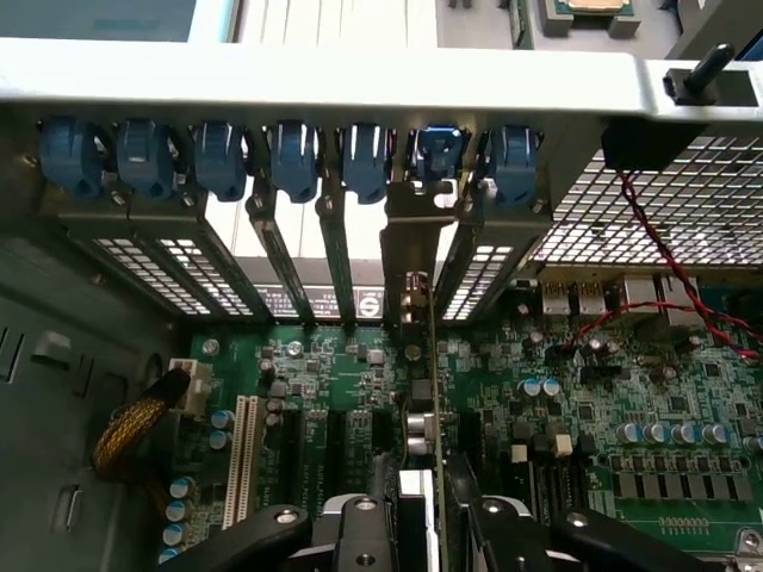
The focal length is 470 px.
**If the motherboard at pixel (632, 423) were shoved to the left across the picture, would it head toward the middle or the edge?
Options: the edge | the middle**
the middle

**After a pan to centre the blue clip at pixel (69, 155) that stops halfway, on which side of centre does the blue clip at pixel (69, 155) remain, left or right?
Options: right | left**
left

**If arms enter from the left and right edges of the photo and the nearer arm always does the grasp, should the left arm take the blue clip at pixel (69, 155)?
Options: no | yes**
yes

